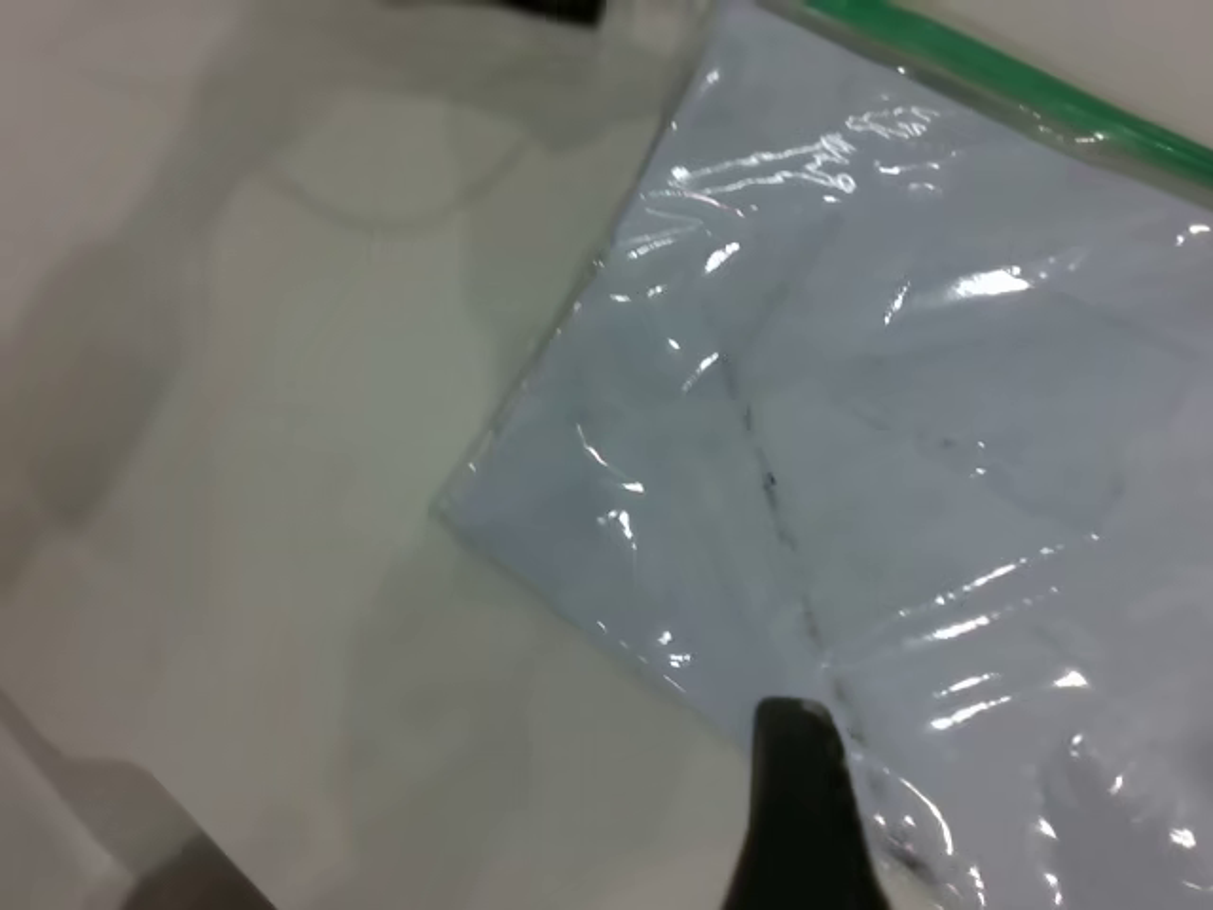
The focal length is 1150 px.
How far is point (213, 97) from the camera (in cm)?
53.1
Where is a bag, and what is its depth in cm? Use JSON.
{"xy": [910, 419], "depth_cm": 36.3}
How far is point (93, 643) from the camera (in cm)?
49.1
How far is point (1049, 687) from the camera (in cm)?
33.0
